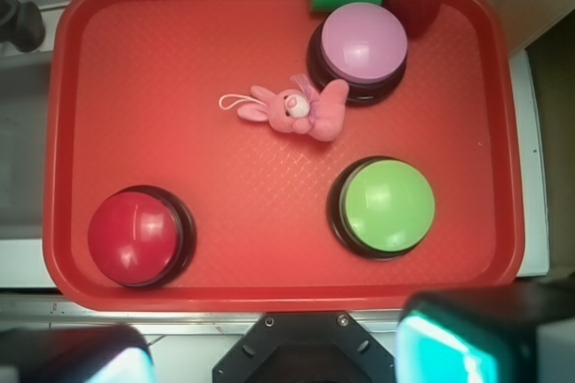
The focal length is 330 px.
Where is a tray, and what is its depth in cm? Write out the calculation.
Pixel: (175, 150)
Edge pixels: (47, 145), (517, 145)
Size in the image = 517 − 47 = 470 px
Real size ≈ 40.5 cm
Distance from the camera = focal length × real size / size in the image = 330 × 40.5 / 470 = 28.4 cm
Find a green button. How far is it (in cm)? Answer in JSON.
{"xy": [386, 207], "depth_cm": 25.2}
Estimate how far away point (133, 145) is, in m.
0.28
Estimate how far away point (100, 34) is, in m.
0.29
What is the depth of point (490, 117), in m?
0.29
